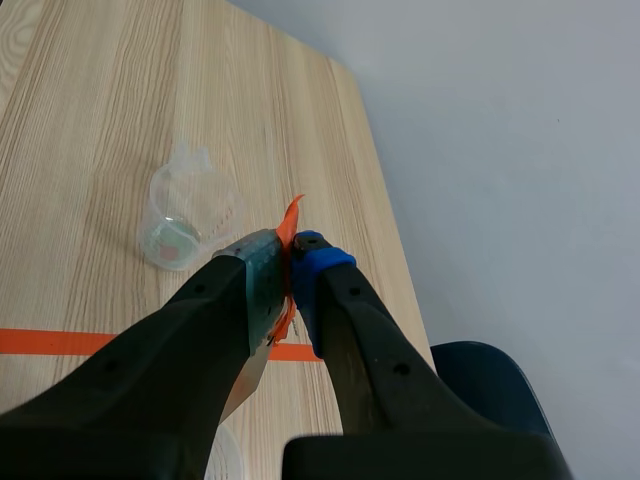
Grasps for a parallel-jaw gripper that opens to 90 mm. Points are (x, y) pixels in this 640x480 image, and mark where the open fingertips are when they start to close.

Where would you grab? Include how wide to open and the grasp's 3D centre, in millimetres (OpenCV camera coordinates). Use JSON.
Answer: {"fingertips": [[135, 238], [174, 221]], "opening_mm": 43, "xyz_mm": [-162, -8, 371]}

